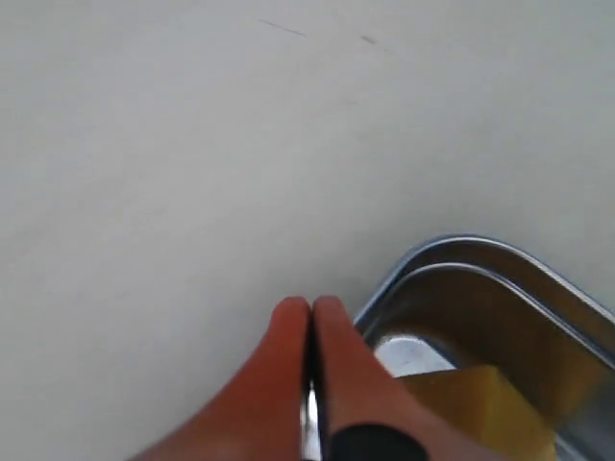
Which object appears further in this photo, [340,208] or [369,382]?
[340,208]

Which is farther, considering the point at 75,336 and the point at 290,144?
the point at 290,144

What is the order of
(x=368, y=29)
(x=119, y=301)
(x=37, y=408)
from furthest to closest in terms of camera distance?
(x=368, y=29) → (x=119, y=301) → (x=37, y=408)

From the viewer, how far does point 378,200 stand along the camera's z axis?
0.24 meters

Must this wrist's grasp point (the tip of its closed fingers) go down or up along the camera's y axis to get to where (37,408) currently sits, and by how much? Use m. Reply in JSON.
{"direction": "down", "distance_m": 0.036}

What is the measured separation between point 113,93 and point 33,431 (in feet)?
0.51

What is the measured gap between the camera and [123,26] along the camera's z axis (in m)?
0.27

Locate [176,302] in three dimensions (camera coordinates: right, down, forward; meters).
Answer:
(-0.052, 0.037, 0.190)

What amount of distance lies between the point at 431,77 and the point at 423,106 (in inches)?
1.09

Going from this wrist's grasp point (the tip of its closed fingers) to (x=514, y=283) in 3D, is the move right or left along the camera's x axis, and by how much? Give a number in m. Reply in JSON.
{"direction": "right", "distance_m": 0.073}

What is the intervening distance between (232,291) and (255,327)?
0.02 meters

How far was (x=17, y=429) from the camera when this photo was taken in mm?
157

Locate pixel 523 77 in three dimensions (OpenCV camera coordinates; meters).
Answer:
(0.143, -0.087, 0.314)

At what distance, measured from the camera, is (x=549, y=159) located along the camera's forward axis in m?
0.28

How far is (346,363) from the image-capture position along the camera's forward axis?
85 mm

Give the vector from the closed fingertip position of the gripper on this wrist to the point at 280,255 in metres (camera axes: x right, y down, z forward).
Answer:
(-0.013, -0.011, 0.090)

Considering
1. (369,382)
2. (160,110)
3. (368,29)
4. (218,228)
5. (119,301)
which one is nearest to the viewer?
(369,382)

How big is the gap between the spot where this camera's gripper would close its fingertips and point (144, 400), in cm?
8.5

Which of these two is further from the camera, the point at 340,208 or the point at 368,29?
the point at 368,29

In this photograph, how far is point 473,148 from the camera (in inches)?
10.63

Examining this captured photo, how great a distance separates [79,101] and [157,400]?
14.8 cm

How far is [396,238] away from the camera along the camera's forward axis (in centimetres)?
22.7

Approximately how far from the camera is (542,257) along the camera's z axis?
0.780 ft

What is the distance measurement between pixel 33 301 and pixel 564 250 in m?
0.24

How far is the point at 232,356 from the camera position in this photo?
0.18 metres

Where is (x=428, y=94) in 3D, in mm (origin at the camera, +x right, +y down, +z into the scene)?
(73, -69, 287)

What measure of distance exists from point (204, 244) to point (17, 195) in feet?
0.26
